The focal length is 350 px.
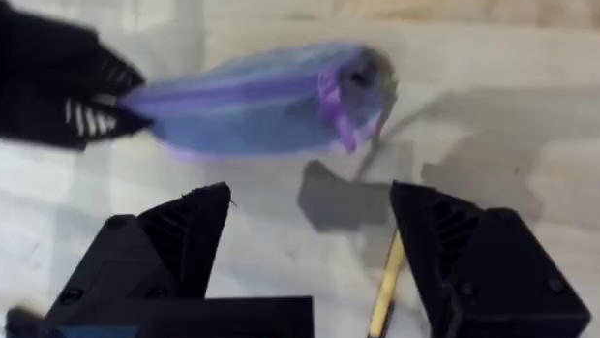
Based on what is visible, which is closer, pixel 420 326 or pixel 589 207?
pixel 589 207

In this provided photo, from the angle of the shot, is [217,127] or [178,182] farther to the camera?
[178,182]

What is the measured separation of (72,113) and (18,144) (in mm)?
277

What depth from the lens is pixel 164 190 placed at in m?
0.382

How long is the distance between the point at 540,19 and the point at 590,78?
2.14 inches

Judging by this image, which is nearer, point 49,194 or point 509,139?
point 509,139

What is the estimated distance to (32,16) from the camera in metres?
0.247

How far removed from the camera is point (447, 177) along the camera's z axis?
0.283 metres

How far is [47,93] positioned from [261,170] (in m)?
0.175

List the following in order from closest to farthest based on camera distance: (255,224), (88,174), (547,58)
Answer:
(547,58)
(255,224)
(88,174)

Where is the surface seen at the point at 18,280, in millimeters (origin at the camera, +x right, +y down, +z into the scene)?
(-372, 147, 477)

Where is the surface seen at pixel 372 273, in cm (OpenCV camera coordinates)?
(6.4, 9.2, 31.3)

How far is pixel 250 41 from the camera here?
0.331 m

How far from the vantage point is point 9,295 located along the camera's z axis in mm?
486

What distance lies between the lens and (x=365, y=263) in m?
0.314

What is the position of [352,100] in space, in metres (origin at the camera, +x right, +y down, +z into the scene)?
(0.036, -0.046, 0.237)

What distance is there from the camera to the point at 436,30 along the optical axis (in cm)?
27.4

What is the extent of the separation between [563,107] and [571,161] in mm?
40

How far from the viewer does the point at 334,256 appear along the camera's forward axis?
12.71 inches

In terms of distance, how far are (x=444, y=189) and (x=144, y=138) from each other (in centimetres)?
30.5

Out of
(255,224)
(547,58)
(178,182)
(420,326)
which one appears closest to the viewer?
(547,58)

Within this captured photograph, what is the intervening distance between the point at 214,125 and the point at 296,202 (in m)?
0.110

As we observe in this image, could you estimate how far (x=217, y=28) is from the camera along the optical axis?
342 mm
